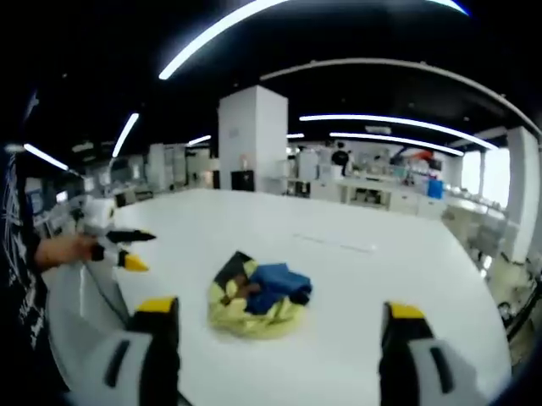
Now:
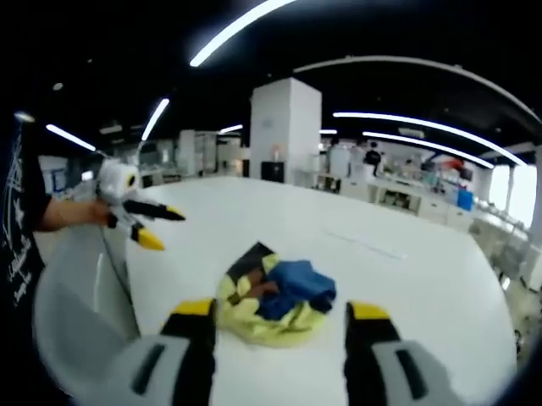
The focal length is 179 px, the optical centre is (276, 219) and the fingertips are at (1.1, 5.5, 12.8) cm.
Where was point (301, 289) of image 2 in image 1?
[280, 287]
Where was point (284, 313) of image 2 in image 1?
[268, 308]
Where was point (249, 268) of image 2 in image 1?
[234, 274]
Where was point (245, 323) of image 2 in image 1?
[236, 320]
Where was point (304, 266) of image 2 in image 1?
[281, 268]
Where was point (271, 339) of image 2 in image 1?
[262, 331]
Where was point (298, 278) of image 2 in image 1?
[277, 278]
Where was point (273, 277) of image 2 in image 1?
[255, 279]
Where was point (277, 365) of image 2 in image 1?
[269, 352]
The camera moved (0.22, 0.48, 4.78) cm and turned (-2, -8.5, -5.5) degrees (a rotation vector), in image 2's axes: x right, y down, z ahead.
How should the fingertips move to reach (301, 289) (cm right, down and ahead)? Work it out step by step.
Same point in image 1: (280, 287)
Lens distortion: small
Without the rotation = (280, 287) rotated by (2, 8.5, 5.5) degrees = (300, 282)
Shift in y = 282 - 289 = -7 px, too small to triangulate
Depth by eye ≈ 25.6 cm
Right of the camera ≈ 3.8 cm
Down from the camera ≈ 10.7 cm
From the fingertips = (right, down, depth) - fingertips = (3.8, 10.7, 25.6) - (1.1, 5.5, 12.8) = (2.7, 5.2, 12.8) cm
Would closing now pinch that exact spot? no
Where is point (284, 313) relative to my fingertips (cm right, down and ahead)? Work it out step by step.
Same point in image 1: (268, 308)
Lens distortion: too large to triangulate
Depth by eye ≈ 22.4 cm
Right of the camera ≈ 1.0 cm
Down from the camera ≈ 13.1 cm
From the fingertips = (right, down, depth) - fingertips = (1.0, 13.1, 22.4) - (1.1, 5.5, 12.8) = (-0.1, 7.6, 9.6) cm
Would closing now pinch that exact spot? no
